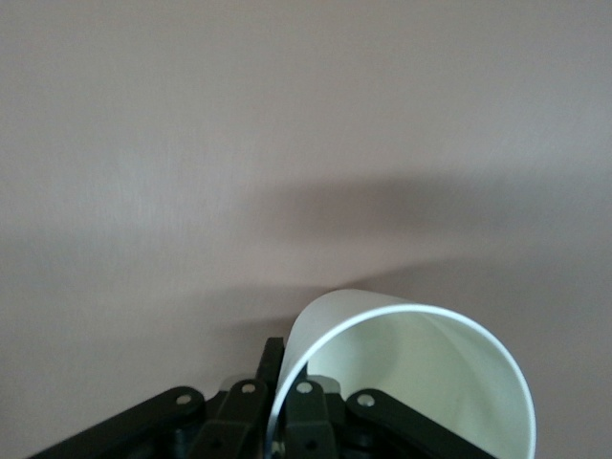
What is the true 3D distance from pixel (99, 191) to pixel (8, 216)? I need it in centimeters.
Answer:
~5.0 cm
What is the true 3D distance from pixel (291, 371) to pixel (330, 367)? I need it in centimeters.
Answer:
~8.7 cm
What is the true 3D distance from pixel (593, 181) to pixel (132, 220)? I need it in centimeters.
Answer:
~24.3 cm
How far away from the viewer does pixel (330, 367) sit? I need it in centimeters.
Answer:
~19.7 cm
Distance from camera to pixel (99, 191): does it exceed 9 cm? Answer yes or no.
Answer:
yes
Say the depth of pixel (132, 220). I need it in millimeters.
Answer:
~193 mm
